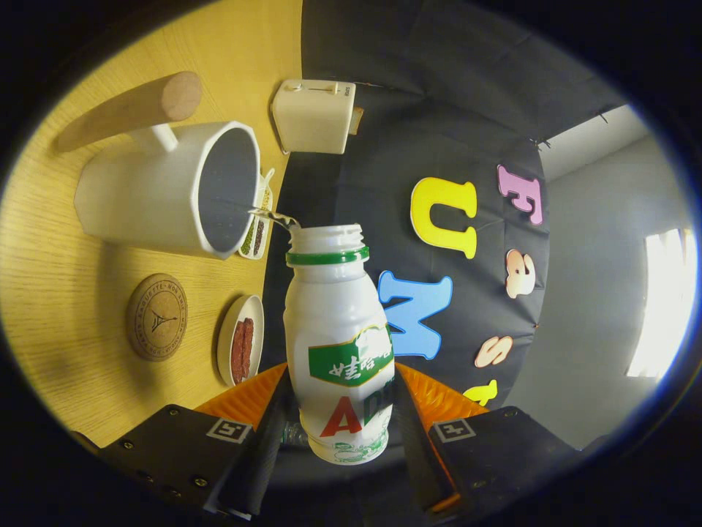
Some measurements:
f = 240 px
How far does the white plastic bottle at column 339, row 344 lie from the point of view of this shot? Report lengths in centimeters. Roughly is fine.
About 10 centimeters.
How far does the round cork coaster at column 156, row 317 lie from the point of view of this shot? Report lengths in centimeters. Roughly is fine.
About 15 centimeters.
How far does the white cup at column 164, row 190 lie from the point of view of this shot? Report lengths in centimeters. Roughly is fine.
About 8 centimeters.
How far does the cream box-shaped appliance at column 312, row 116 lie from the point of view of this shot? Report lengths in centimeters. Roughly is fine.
About 36 centimeters.
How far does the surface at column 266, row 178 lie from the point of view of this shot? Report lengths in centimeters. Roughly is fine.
About 43 centimeters.
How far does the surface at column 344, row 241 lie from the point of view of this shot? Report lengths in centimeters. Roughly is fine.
About 10 centimeters.
